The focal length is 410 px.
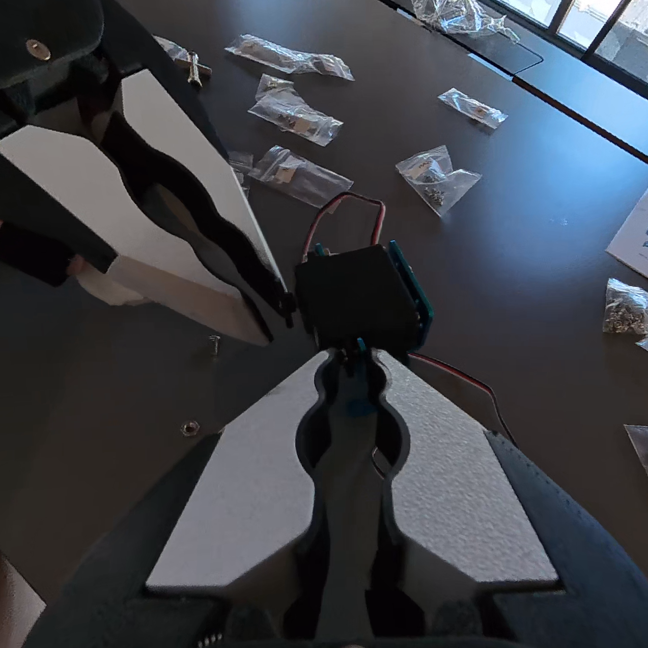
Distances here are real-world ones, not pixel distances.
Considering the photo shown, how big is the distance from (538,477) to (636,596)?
1.01 inches

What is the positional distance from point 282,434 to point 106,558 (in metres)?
0.040

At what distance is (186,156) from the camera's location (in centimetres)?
17.5

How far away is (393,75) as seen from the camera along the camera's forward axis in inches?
17.23

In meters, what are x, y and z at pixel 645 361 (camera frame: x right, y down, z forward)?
(0.212, 0.026, 0.249)

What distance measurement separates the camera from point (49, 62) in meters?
0.151

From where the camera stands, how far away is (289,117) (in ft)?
1.136

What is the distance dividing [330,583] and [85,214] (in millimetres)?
154

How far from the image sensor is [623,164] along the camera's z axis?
1.366ft

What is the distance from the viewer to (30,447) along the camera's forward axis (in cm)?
16.6

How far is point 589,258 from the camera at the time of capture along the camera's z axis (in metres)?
0.307

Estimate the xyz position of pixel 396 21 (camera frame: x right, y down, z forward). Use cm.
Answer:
(8.9, -33.4, 52.2)

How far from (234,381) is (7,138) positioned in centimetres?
11.1

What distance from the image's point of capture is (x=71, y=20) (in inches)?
6.25

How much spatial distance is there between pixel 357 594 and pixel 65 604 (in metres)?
0.118

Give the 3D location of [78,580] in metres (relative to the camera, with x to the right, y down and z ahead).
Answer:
(-0.038, 0.041, 0.063)

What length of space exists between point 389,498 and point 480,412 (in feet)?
0.495

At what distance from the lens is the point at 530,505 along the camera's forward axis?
6.9 centimetres
